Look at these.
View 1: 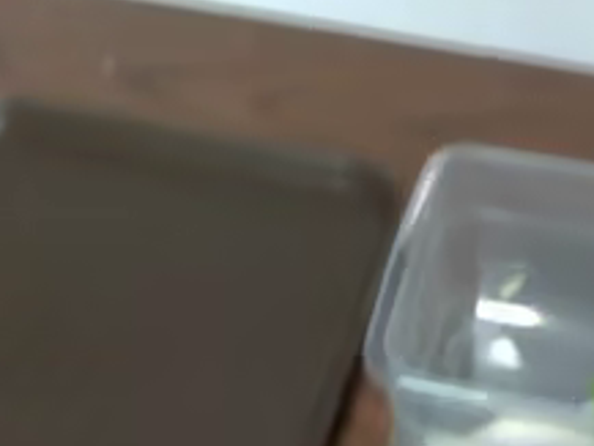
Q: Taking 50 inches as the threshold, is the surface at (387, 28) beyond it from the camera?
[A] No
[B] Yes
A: [A] No
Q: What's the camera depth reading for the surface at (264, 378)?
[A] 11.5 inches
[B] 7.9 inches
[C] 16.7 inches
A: [C] 16.7 inches
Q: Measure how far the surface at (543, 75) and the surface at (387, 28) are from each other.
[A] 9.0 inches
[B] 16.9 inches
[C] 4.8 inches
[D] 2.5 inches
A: [C] 4.8 inches
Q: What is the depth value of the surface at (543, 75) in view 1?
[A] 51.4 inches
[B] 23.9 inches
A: [B] 23.9 inches
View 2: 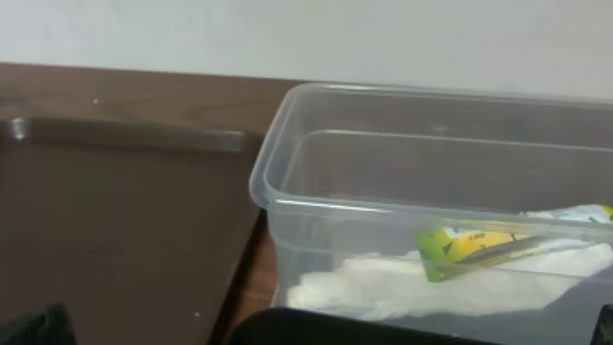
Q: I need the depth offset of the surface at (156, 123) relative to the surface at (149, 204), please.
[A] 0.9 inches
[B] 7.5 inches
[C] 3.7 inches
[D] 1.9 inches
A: [C] 3.7 inches
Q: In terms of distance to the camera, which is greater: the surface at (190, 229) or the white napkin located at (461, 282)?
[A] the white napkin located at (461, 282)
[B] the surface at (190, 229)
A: [B] the surface at (190, 229)
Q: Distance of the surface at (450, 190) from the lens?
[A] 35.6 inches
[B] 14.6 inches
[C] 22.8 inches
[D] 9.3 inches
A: [B] 14.6 inches
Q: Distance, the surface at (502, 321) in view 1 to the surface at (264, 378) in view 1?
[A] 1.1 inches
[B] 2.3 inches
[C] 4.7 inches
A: [C] 4.7 inches
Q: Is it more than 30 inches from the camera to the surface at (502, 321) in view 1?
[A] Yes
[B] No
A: [B] No
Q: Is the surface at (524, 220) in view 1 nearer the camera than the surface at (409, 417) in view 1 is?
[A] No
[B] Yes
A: [A] No
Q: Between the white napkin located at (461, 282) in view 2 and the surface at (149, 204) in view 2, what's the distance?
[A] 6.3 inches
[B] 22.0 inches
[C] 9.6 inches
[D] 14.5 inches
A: [C] 9.6 inches
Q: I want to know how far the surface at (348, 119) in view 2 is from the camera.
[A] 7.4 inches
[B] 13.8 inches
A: [B] 13.8 inches
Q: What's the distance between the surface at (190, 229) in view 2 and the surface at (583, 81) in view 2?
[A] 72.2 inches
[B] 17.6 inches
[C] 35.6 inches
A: [B] 17.6 inches
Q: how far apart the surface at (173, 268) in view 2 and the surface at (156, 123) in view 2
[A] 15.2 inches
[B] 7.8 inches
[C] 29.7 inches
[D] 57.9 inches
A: [B] 7.8 inches
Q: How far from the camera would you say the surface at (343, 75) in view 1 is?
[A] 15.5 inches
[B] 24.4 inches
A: [B] 24.4 inches
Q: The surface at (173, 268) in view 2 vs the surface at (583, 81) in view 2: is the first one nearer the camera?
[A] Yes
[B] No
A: [A] Yes
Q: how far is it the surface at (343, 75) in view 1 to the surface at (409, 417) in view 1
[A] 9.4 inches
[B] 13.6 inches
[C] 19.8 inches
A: [B] 13.6 inches
